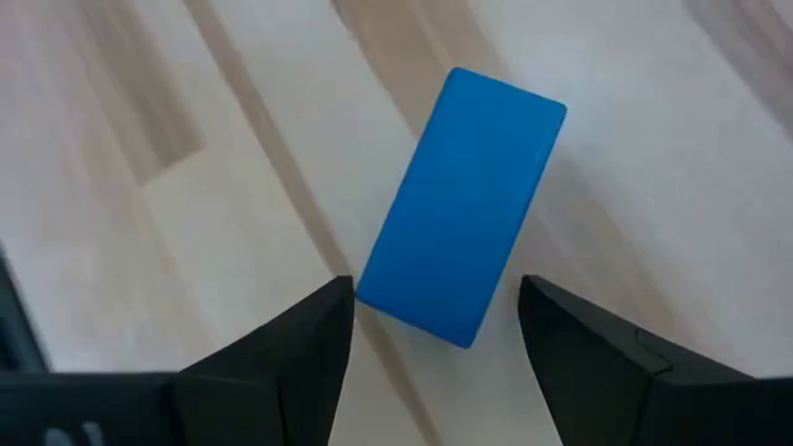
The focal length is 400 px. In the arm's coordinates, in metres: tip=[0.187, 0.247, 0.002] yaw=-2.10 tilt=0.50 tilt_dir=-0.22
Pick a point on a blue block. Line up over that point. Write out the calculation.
Blue block: at (465, 205)
Spot straight below the gripper: (440, 293)
Error right in the picture ≈ 0.007 m
Error up in the picture ≈ 0.024 m
Picture right, in the arm's axes = (cos(yaw), sin(yaw)) = (cos(-2.10), sin(-2.10)) = (-0.505, -0.863)
Picture up, in the arm's axes = (-sin(yaw), cos(yaw)) = (0.863, -0.505)
Move = error right * picture right + error up * picture up = 0.007 * (-0.505, -0.863) + 0.024 * (0.863, -0.505) = (0.017, -0.018) m
Target = tip + move = (0.187, 0.247) + (0.017, -0.018) = (0.204, 0.229) m
Length of the move = sqrt(0.017^2 + (-0.018)^2) = 0.025 m
Lined up before moving (within 0.02 m)? 0.025 >= 0.02, so no
